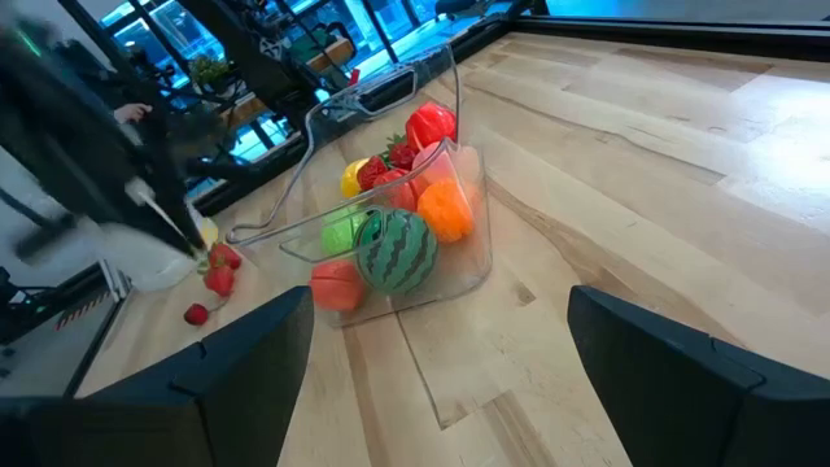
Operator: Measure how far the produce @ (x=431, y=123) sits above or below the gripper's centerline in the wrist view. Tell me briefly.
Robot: Nudge it 1.0 centimetres up.
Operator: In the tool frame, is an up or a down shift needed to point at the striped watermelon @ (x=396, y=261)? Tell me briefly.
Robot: Go down.
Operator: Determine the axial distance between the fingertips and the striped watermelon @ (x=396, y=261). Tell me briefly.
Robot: I'd say 16.7 centimetres.
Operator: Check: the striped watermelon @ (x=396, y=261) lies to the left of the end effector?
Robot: yes
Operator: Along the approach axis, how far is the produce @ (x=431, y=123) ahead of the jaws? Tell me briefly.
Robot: 33.8 centimetres ahead.
